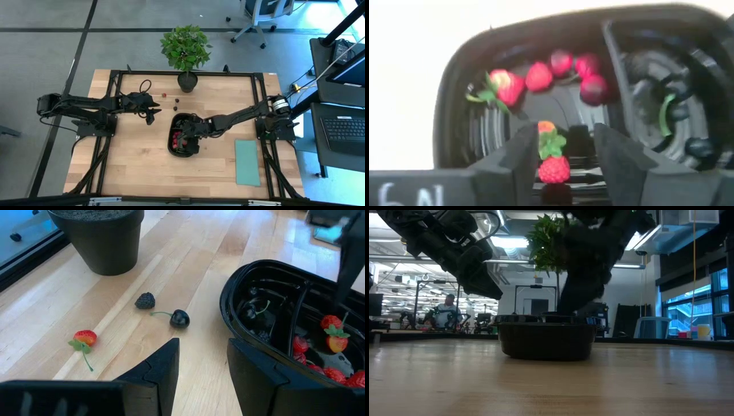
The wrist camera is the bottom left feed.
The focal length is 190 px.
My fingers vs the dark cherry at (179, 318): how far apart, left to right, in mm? Probably 16 mm left.
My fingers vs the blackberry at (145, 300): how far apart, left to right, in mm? Probably 62 mm left.
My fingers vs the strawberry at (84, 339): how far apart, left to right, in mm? Probably 122 mm left.
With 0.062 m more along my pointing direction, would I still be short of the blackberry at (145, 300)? Yes
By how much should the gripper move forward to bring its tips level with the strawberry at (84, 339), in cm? About 8.8 cm.
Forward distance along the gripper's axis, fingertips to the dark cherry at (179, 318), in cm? Approximately 12.2 cm.
